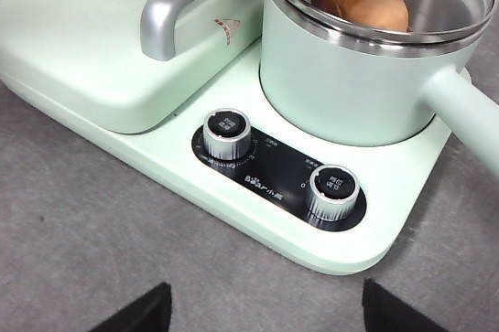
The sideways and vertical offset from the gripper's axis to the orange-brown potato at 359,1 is 64 millimeters right and 94 millimeters up.
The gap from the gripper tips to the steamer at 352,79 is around 183 millimeters.
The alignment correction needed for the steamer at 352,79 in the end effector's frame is 54 millimeters right and 46 millimeters up.
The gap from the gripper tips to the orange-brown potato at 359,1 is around 240 millimeters.
